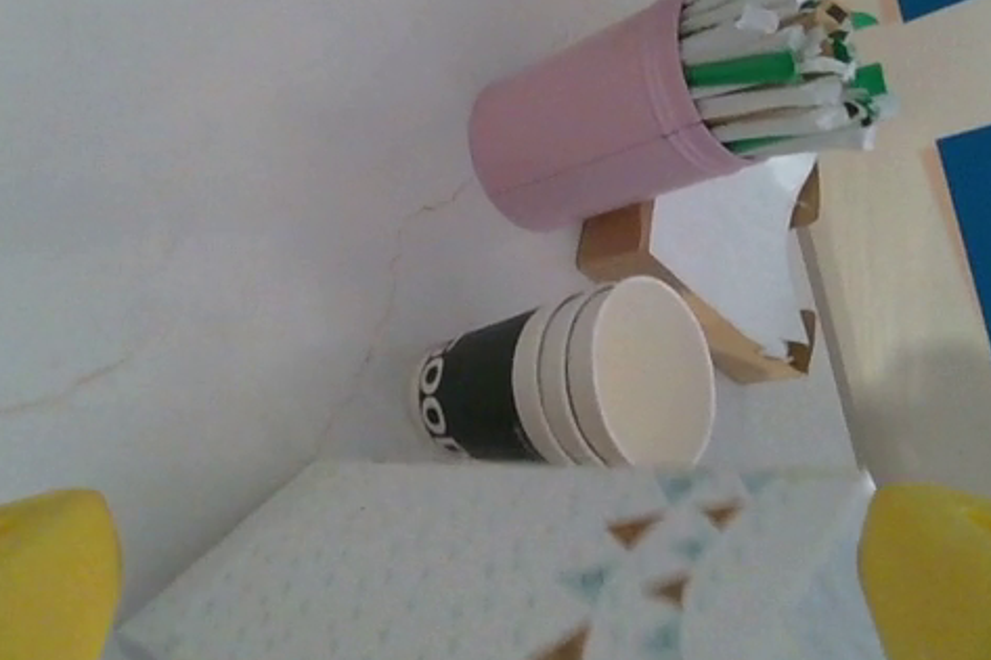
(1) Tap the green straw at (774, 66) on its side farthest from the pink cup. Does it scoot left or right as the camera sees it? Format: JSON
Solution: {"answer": "left"}
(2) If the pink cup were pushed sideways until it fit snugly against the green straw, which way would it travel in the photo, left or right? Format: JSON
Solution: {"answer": "right"}
